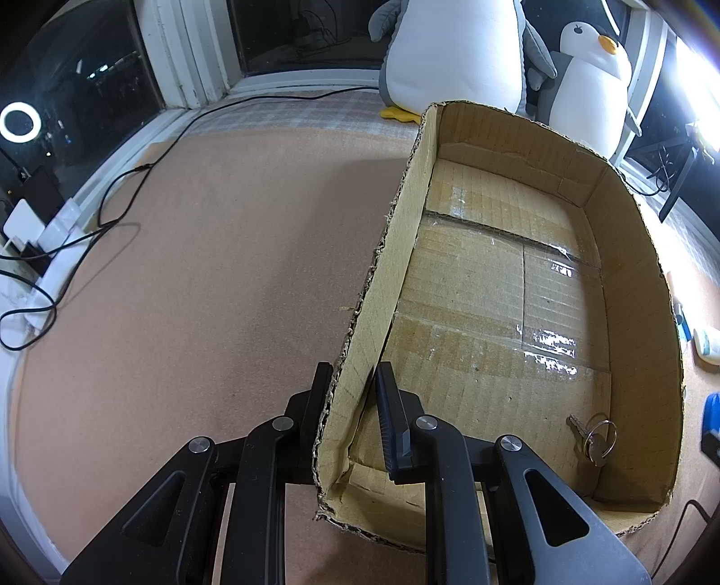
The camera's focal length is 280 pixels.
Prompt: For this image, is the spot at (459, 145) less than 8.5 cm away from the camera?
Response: nope

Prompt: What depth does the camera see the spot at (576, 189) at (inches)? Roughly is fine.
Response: approximately 7 in

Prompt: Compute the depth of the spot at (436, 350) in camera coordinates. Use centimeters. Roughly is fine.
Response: approximately 13 cm

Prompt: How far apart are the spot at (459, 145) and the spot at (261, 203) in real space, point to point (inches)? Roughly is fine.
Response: approximately 7 in

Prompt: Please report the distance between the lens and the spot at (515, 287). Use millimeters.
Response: approximately 153 mm

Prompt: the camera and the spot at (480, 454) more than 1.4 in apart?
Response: yep

